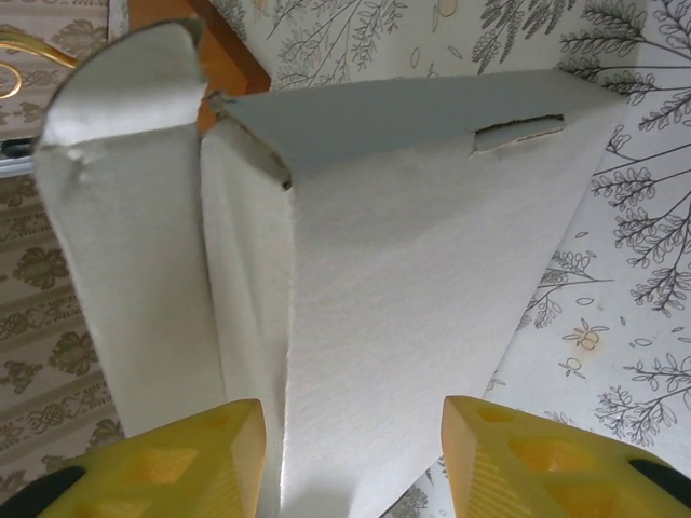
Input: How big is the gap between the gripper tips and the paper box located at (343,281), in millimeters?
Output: 35 millimeters
